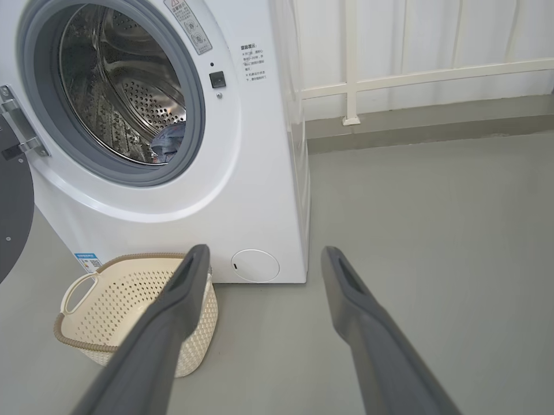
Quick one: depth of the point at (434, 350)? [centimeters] 45.9 centimeters
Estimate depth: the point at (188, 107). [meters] 0.423 meters
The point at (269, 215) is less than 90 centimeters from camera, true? Yes
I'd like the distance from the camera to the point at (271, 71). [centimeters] 37.6 centimeters
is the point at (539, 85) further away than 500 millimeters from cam Yes
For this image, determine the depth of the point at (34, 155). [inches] 19.1 inches
